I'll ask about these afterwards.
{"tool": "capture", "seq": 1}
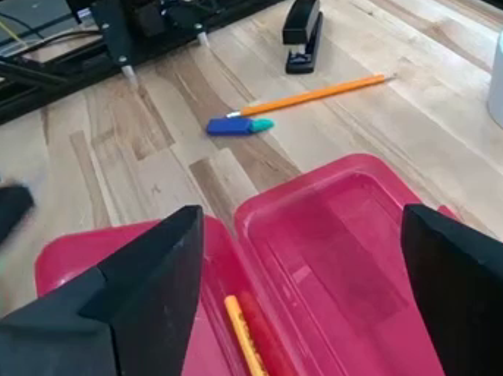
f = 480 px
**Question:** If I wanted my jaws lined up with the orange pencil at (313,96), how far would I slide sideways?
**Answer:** right 39 millimetres

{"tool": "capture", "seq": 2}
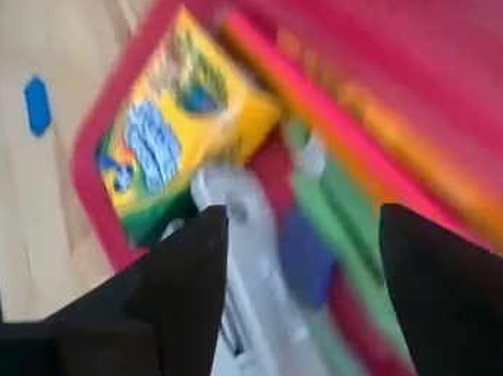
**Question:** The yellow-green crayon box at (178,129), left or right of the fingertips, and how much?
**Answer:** left 51 millimetres

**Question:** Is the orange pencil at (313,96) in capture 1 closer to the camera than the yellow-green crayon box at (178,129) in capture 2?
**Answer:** no

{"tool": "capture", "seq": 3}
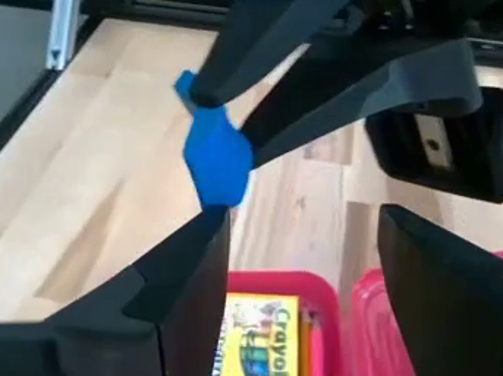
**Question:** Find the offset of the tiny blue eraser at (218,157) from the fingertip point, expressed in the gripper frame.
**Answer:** left 21 millimetres, then up 12 millimetres, then forward 10 millimetres

